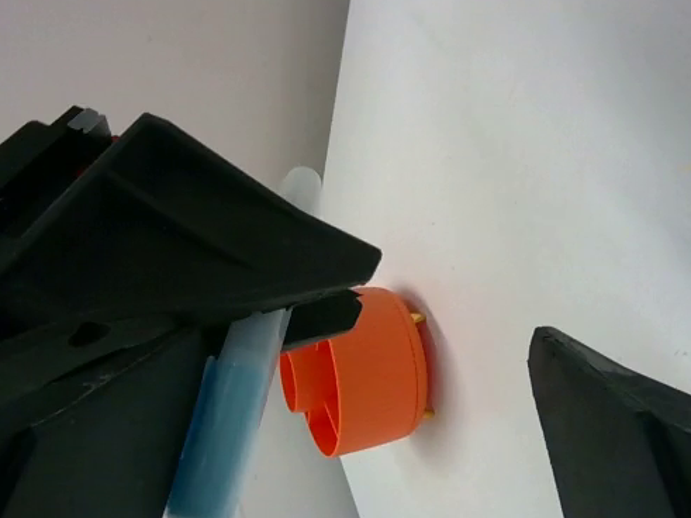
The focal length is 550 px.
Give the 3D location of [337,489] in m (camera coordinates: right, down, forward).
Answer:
(-0.012, 0.349, 0.823)

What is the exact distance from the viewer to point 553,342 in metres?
0.128

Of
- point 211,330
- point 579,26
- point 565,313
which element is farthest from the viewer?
point 565,313

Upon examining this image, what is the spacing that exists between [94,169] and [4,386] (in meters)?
0.058

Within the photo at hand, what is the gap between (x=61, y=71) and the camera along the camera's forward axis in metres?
0.635

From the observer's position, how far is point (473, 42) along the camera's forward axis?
0.374m

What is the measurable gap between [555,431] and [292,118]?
0.688 metres

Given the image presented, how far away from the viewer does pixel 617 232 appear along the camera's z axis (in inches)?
10.53

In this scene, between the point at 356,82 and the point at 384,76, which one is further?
the point at 356,82

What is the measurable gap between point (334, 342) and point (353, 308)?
0.254 m

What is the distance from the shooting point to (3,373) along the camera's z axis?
0.413ft

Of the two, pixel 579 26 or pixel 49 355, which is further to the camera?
pixel 579 26

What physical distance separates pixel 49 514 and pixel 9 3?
0.643 metres

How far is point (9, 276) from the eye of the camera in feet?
0.430

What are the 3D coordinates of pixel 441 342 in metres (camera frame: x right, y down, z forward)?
(0.081, 0.071, 0.458)

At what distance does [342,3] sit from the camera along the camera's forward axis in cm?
67.9

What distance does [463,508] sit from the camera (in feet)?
1.461

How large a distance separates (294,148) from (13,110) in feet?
1.101

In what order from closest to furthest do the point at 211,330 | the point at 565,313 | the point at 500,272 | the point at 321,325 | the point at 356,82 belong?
the point at 211,330, the point at 321,325, the point at 565,313, the point at 500,272, the point at 356,82

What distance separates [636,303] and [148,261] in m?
0.224

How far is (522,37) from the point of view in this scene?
324 mm

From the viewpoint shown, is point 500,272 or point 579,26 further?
point 500,272

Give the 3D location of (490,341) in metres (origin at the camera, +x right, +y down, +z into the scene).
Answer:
(0.104, 0.059, 0.386)
